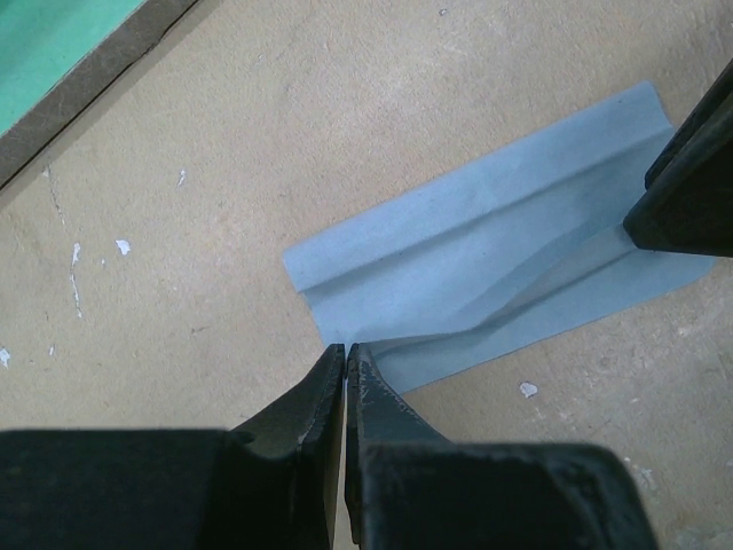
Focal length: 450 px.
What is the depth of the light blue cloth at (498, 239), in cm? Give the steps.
Physical span: about 6.6 cm
Edge pixels: (465, 166), (543, 338)
Apparent span = sqrt((543 - 465)^2 + (338 - 166)^2) = 189 px
Distance = focal length * physical span / apparent span = 450 * 6.6 / 189 = 15.7 cm
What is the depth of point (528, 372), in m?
0.154
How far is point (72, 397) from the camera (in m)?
0.180
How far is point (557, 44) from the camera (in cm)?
15.6
